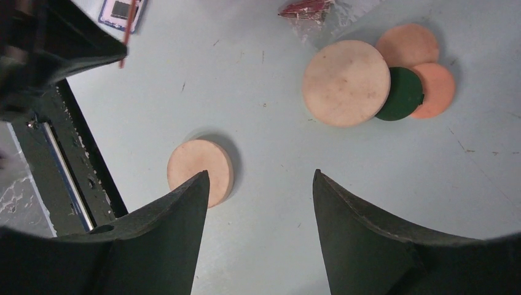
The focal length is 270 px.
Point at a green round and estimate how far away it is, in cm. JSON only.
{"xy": [404, 101], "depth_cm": 25.2}
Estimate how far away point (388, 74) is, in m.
0.248
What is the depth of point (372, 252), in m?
0.070
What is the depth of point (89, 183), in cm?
39.6
